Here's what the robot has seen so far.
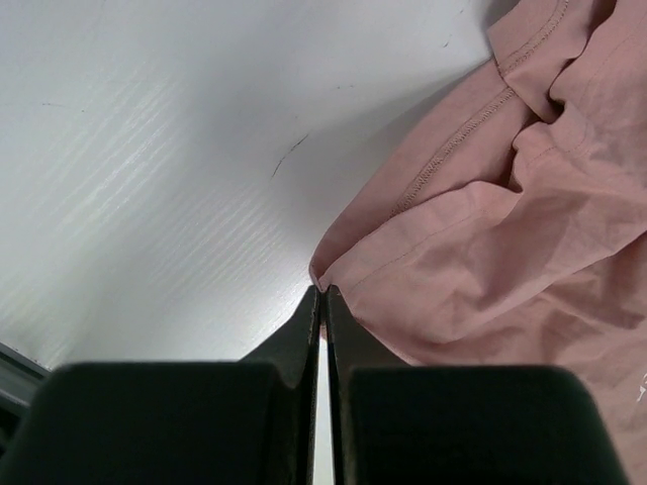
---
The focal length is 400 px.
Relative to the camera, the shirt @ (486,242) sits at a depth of 23.6 centimeters.
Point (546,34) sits 20.8 centimeters from the camera.
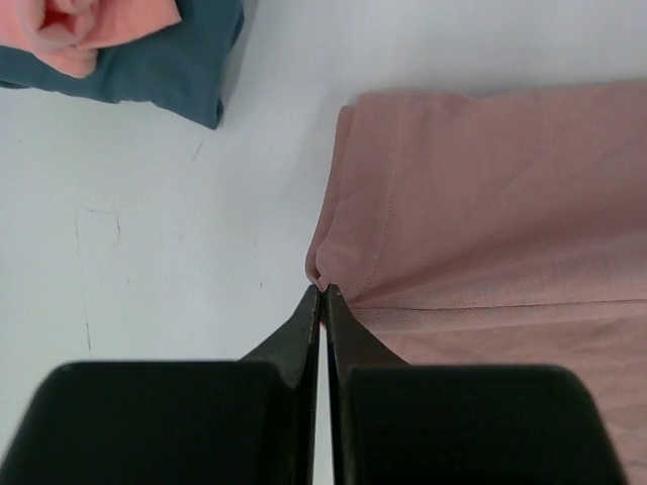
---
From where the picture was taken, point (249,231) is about 25.1 centimeters away.
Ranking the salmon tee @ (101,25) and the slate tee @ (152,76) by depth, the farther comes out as the slate tee.
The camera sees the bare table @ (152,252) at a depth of 27.7 centimeters.
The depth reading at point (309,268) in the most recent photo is 21.6 centimeters.
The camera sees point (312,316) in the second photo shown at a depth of 11.0 centimeters.
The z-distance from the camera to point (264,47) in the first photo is 19.7 centimeters.
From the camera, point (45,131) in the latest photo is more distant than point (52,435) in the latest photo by 26.6 centimeters.
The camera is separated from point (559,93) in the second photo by 18.8 centimeters.
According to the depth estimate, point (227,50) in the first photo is 19.4 centimeters from the camera.
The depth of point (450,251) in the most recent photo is 20.5 centimeters.
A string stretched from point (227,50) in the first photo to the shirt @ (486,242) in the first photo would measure 17.9 centimeters.
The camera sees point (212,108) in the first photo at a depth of 20.1 centimeters.
